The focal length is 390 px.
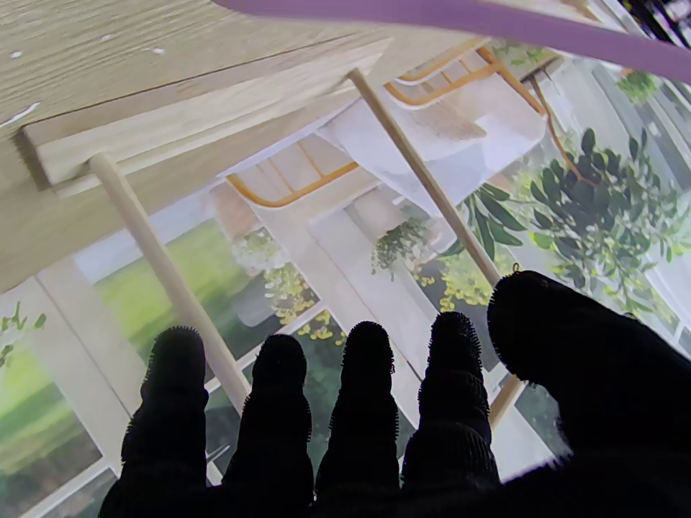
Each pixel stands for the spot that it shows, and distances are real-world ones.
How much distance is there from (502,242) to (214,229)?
1.447 ft

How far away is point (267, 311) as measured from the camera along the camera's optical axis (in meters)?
0.515

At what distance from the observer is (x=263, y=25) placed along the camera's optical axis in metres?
0.289

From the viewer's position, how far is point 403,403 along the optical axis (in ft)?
1.745

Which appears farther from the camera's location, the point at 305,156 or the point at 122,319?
the point at 305,156

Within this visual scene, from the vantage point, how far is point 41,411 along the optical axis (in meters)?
0.437

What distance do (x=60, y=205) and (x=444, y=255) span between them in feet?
1.517

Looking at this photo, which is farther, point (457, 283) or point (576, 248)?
point (576, 248)

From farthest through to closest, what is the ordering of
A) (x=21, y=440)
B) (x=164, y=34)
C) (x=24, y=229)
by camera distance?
(x=21, y=440) > (x=24, y=229) > (x=164, y=34)

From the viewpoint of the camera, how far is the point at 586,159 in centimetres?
68.9

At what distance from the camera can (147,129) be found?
0.295m

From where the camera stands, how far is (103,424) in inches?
17.78

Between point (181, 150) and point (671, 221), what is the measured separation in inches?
33.12

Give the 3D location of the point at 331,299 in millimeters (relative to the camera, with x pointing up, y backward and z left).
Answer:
(-56, -537, 18)

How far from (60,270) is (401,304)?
0.426 metres

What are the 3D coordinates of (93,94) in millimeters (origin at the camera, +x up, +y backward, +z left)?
(104, -253, 159)

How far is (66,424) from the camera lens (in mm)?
441

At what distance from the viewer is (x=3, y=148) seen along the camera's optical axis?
24.8cm

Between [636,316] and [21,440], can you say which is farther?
[636,316]

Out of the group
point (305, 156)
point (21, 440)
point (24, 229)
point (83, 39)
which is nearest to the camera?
point (83, 39)

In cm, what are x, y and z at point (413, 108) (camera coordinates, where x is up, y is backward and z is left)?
(23.7, -62.0, -10.8)

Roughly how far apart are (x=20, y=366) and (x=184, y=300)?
12.37 inches

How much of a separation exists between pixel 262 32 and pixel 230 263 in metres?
0.297
